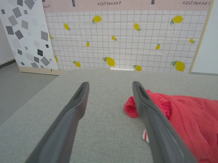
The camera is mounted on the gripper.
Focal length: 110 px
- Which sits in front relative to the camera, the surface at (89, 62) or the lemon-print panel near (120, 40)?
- The lemon-print panel near (120, 40).
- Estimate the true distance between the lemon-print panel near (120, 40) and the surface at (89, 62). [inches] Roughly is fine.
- 14 inches.
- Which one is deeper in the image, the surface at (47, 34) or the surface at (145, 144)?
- The surface at (47, 34).
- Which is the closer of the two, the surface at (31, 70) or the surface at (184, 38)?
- The surface at (184, 38).
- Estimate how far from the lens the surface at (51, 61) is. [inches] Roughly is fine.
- 45 inches.
